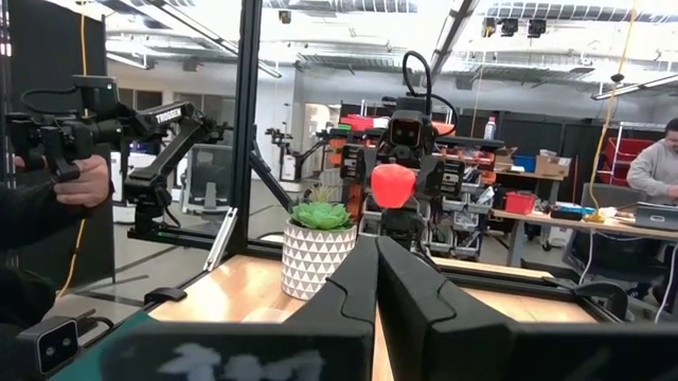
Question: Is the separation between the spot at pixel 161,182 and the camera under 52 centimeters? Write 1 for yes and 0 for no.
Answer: 0

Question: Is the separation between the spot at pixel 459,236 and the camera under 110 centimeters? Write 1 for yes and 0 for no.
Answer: 0

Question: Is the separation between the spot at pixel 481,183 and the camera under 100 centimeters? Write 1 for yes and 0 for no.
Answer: 0

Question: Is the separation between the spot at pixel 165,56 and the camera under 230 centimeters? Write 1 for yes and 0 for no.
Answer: 0

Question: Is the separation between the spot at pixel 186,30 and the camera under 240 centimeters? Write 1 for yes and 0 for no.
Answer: 0

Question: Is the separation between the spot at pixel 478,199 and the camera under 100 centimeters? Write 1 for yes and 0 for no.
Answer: 0

